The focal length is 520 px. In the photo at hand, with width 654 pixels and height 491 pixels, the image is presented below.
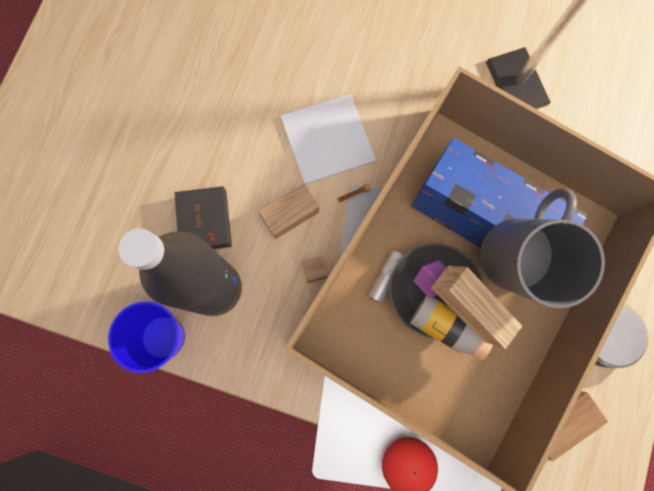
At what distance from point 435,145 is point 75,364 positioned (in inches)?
41.66

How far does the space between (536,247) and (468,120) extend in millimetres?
210

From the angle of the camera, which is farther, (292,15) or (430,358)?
(292,15)

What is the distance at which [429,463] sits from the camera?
1.985 ft

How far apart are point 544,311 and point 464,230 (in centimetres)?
15.6

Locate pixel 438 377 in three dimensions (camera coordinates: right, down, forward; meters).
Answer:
(0.146, 0.173, 0.677)

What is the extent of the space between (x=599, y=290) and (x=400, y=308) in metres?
0.248

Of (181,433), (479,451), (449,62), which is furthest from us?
(181,433)

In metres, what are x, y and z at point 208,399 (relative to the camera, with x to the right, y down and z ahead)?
(-0.294, 0.383, 1.284)

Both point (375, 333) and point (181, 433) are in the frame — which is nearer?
point (375, 333)

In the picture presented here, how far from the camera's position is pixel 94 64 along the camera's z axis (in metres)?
0.753

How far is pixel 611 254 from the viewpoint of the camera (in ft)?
2.198

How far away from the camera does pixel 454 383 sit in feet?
2.217

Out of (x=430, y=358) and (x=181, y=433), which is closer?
(x=430, y=358)

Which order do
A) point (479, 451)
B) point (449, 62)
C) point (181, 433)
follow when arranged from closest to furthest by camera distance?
point (479, 451), point (449, 62), point (181, 433)

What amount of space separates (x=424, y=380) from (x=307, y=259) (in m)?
0.220

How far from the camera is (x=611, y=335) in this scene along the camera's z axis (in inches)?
25.99

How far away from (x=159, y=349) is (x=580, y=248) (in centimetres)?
52.3

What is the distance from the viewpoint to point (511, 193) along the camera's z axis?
2.107ft

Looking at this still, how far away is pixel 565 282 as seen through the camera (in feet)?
1.862

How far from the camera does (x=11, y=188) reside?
0.716m

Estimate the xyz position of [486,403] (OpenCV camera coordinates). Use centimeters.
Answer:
(20.8, 20.5, 67.2)

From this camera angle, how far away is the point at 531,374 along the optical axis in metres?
0.680
